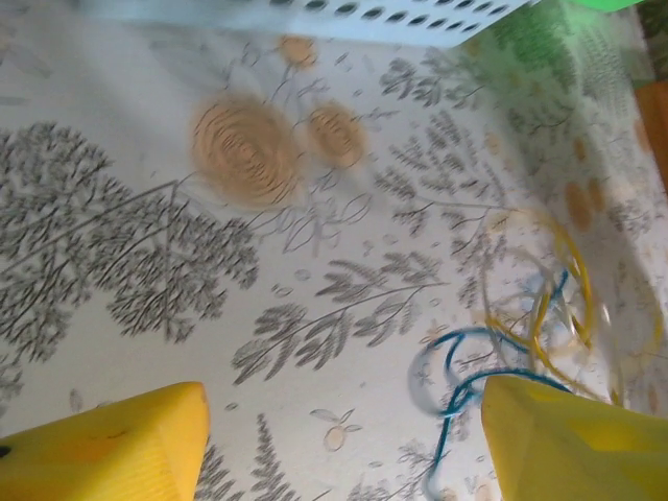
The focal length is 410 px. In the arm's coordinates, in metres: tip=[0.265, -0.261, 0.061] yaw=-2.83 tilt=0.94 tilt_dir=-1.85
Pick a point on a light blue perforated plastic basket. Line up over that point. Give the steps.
Light blue perforated plastic basket: pixel (442, 23)
Where the gripper would land: (259, 393)
Offset right in the image ≈ 0.071 m
Offset up in the image ≈ 0.162 m
Image right, in the arm's axes = (cos(yaw), sin(yaw)) = (cos(-2.83), sin(-2.83)) = (-0.952, -0.307)
Image up, in the arm's axes = (-sin(yaw), cos(yaw)) = (0.307, -0.952)
Move = offset right × image right + offset up × image up = 0.071 × (-0.952, -0.307) + 0.162 × (0.307, -0.952) = (-0.018, -0.176) m
Target = tip + move = (0.265, -0.261) + (-0.018, -0.176) = (0.247, -0.437) m
Distance to move = √((-0.018)² + (-0.176)²) = 0.177 m
Lined up before moving (within 0.02 m)? 0.177 ≥ 0.02, so no
